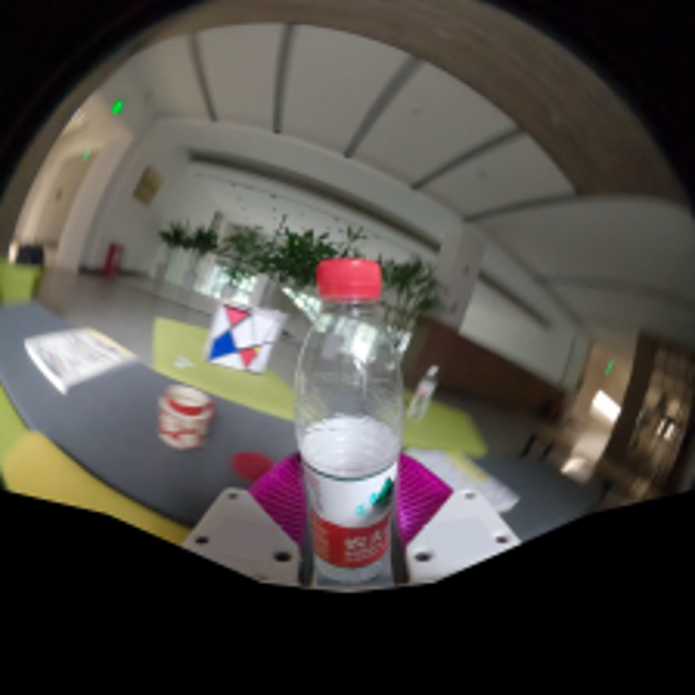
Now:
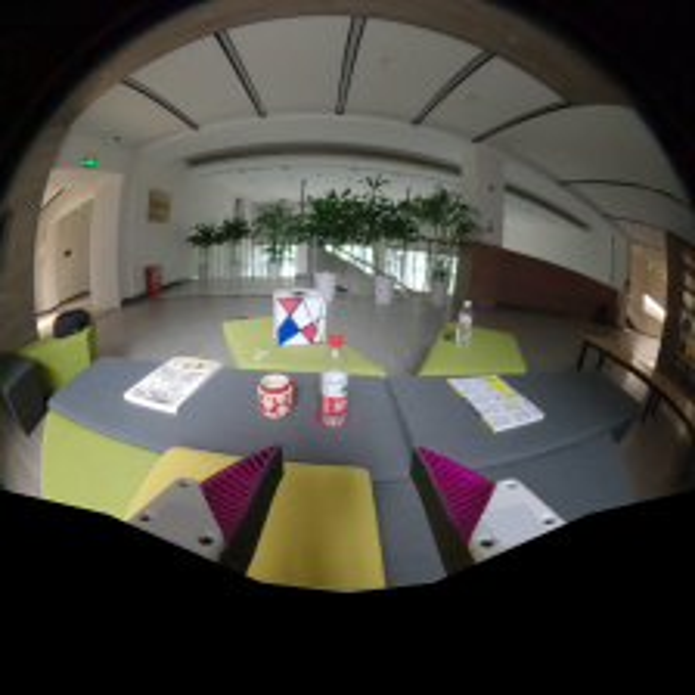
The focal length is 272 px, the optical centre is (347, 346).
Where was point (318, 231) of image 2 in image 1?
[284, 265]
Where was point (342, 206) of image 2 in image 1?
[315, 249]
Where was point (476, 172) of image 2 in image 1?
[456, 251]
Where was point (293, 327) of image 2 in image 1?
[230, 344]
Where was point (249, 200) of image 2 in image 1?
[228, 218]
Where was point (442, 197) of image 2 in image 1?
[414, 266]
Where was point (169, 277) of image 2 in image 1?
[128, 263]
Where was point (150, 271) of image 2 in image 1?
[114, 249]
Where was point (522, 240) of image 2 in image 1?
[479, 329]
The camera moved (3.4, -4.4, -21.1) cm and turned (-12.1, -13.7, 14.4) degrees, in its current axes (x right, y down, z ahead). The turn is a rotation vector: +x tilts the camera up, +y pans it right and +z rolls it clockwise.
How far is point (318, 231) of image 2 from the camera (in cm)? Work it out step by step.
In image 1: (284, 265)
Lens distortion: too large to triangulate
Depth: about 352.9 cm
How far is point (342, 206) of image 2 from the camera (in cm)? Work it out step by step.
In image 1: (315, 249)
Lens distortion: too large to triangulate
Depth: about 348.4 cm
